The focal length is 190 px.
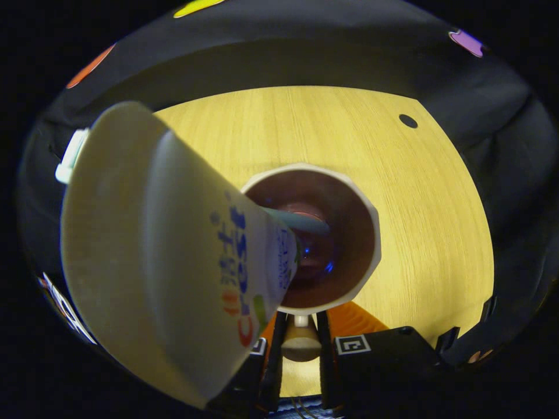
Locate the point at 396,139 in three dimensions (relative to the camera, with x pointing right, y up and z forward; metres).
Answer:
(0.248, 0.176, 0.319)

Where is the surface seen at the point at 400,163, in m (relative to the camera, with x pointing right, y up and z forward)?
(0.240, 0.109, 0.306)

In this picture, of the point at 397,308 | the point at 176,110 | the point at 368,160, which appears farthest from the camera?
the point at 176,110

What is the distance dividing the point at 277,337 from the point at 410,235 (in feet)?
1.003

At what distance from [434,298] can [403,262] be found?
0.128 m

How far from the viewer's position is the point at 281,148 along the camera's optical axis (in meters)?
0.322

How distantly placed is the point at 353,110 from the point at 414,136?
162 millimetres

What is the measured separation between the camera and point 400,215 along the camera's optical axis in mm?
280

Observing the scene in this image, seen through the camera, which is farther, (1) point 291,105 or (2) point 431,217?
(1) point 291,105

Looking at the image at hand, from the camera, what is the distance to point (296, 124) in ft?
1.096

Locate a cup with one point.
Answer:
[367, 232]

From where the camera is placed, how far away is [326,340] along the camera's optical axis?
6.7cm

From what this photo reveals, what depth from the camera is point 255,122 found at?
1.118 feet

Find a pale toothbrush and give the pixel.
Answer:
(305, 222)

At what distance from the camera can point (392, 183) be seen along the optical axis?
0.297 meters

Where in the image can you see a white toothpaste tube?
(165, 256)

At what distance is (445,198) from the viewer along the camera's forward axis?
0.919 ft

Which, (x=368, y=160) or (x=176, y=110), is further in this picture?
(x=176, y=110)

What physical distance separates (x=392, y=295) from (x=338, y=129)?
0.369 meters

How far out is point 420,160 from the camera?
12.05 inches
